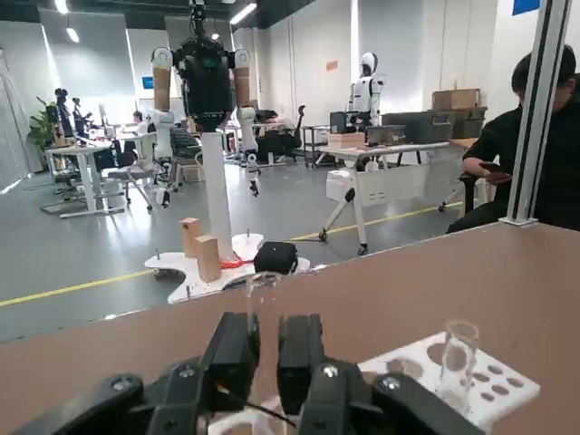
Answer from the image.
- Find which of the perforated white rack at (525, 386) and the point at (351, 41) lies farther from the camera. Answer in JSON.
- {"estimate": "point at (351, 41)"}
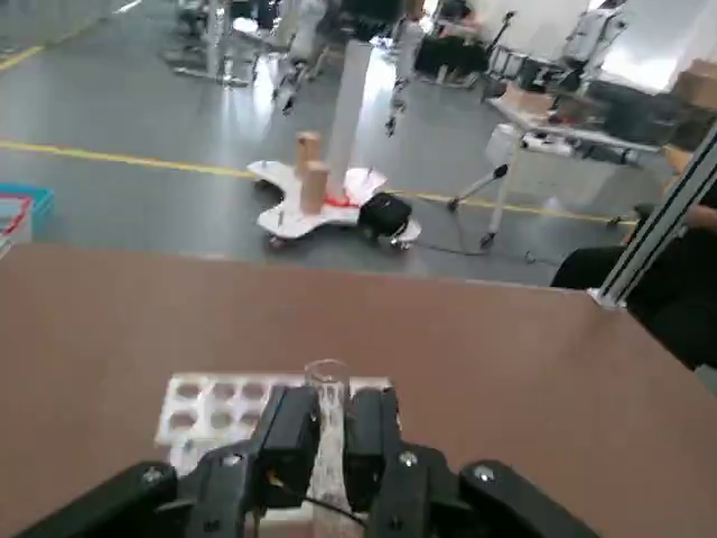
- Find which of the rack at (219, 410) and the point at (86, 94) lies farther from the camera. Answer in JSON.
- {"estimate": "point at (86, 94)"}
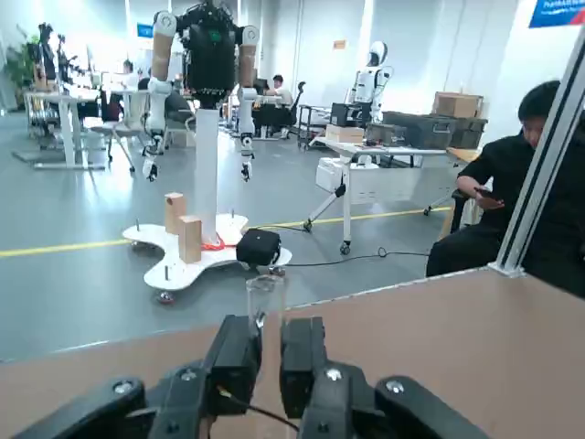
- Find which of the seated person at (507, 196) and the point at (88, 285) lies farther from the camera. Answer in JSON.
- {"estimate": "point at (88, 285)"}
